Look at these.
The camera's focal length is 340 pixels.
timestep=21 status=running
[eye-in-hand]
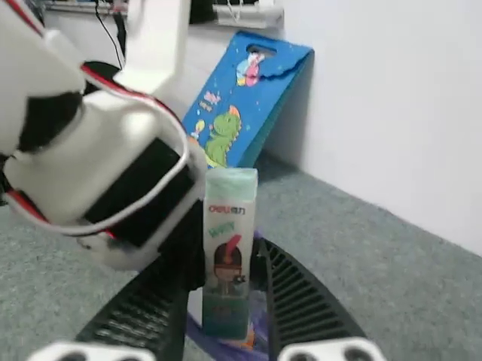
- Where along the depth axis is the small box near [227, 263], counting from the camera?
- 11.9 cm
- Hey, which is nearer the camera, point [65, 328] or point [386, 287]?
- point [65, 328]
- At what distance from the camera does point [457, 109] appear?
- 40.2 cm
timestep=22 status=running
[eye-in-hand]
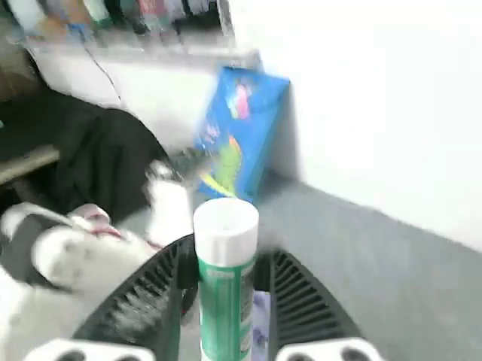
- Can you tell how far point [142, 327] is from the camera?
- 8.0 cm
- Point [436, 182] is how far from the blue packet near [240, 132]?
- 35.9 cm
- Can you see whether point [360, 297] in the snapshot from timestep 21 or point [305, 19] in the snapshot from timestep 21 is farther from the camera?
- point [305, 19] in the snapshot from timestep 21
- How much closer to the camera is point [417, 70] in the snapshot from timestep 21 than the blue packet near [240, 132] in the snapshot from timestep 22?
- 25.8 cm
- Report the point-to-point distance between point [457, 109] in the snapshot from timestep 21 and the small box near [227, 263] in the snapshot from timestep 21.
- 39.7 cm
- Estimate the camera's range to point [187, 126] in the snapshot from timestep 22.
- 107.1 cm
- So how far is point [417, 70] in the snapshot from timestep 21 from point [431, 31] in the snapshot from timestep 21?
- 4.7 cm
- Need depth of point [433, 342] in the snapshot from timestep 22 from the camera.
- 39.4 cm
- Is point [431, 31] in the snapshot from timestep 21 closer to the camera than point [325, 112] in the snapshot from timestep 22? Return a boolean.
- true
